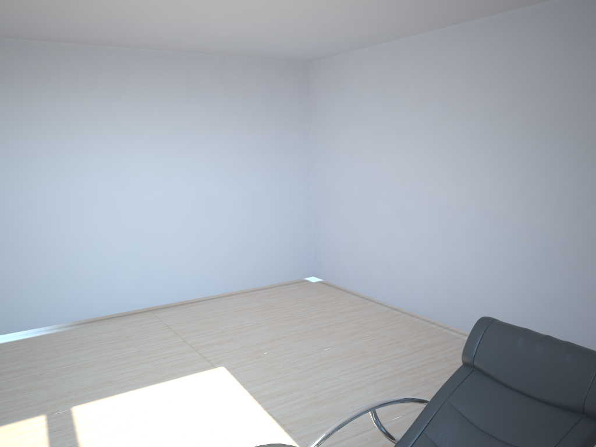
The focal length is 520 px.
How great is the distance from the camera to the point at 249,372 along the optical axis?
14.2 ft

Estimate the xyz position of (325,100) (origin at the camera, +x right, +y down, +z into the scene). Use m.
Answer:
(0.35, -1.56, 6.59)

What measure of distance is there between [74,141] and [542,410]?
4878 mm

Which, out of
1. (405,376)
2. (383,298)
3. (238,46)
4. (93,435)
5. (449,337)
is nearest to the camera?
(93,435)

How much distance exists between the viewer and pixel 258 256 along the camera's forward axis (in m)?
6.70

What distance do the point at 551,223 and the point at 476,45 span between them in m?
1.70

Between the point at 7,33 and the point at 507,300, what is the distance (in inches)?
202

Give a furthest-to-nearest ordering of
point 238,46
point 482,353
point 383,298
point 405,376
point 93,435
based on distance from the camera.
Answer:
point 383,298, point 238,46, point 405,376, point 93,435, point 482,353

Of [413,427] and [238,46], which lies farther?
[238,46]

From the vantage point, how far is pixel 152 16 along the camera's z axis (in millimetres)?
4208

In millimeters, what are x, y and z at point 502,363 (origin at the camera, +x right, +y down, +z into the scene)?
(999, 683, 2519)

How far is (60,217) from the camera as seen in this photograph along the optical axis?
5370 millimetres

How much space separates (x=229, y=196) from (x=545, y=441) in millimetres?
4803

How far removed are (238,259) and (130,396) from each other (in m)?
2.80

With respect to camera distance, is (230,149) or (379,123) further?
(230,149)

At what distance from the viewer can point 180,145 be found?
5.97m

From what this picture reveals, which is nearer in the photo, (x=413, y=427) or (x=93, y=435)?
(x=413, y=427)

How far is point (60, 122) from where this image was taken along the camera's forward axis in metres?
5.27

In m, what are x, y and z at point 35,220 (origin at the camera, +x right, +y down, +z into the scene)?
(-2.67, -0.03, 5.25)

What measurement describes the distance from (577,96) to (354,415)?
119 inches

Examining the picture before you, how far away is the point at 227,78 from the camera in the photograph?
619cm

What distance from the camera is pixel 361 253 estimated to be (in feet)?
20.6

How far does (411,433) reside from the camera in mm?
2459
